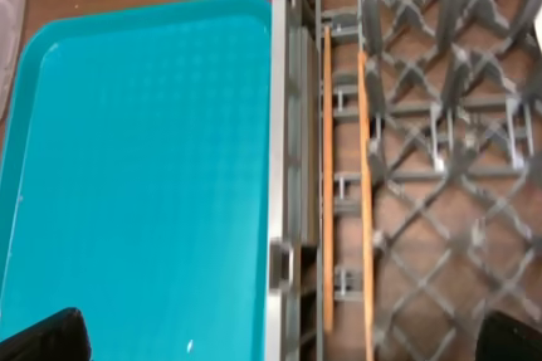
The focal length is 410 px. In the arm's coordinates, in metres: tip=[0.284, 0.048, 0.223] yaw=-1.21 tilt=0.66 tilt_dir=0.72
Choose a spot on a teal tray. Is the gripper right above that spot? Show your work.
Teal tray: at (128, 229)
Going straight down, the gripper lands at: (357, 284)
Gap right in the picture: about -0.193 m
Gap up in the picture: about 0.041 m
Picture right, in the arm's axes = (cos(yaw), sin(yaw)) = (cos(-1.21), sin(-1.21)) = (0.353, -0.936)
Picture up, in the arm's axes = (-sin(yaw), cos(yaw)) = (0.936, 0.353)
Move = gap right * picture right + gap up * picture up = -0.193 * (0.353, -0.936) + 0.041 * (0.936, 0.353) = (-0.030, 0.195) m
Target = tip + move = (0.284, 0.048) + (-0.030, 0.195) = (0.254, 0.243) m
Length of the move = sqrt((-0.030)^2 + 0.195^2) = 0.197 m
Lined up (within 0.02 m)? 0.197 >= 0.02, so no
